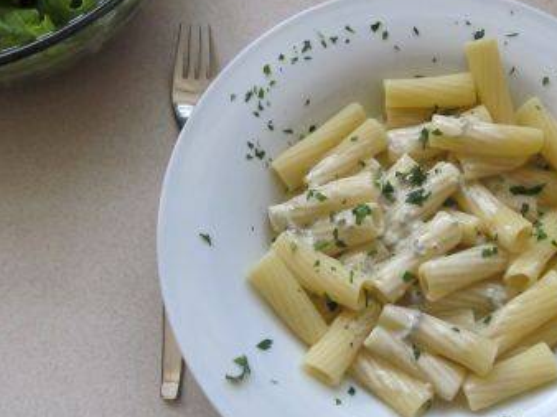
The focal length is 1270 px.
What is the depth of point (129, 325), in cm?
62.3
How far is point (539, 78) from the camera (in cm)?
62.4
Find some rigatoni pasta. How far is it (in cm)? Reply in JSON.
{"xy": [439, 243], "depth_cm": 59.2}
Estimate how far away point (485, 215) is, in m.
0.606
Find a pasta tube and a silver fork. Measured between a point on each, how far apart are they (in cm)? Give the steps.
Pasta tube: pixel (483, 137), depth ≈ 60.4 cm
Silver fork: pixel (183, 107), depth ≈ 66.0 cm
Gap in the image plane ≈ 15.1 cm
Depth gap = 66.0 - 60.4 = 5.6 cm
Total distance = sqrt(gap in the image plane^2 + depth gap^2) = sqrt(15.1^2 + 5.6^2) = 16.1 cm
